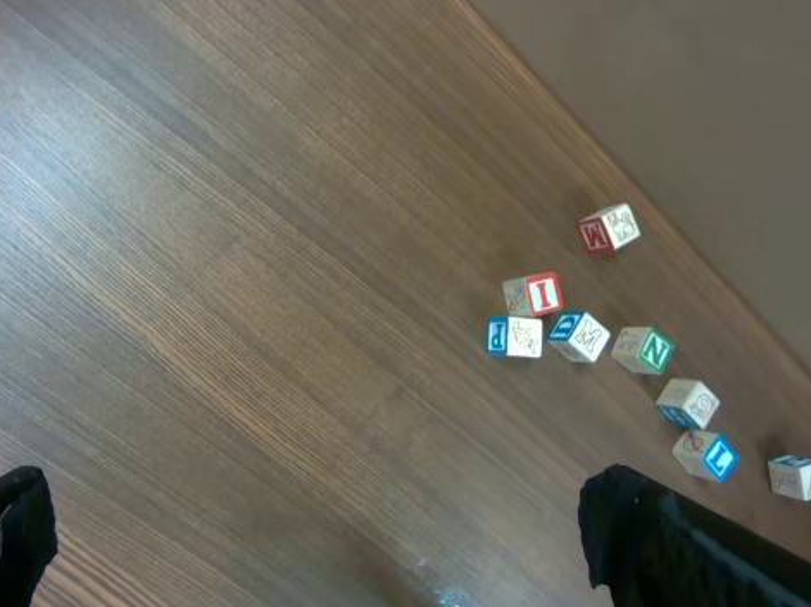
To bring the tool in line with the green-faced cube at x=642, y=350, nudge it right.
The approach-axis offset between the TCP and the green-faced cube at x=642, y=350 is 32.5 cm.
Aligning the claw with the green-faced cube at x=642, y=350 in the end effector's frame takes 25.9 cm right and 17.0 cm down.
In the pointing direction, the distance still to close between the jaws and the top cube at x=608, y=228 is 36.8 cm.
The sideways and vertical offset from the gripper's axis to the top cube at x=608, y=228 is 23.0 cm right and 7.8 cm down.
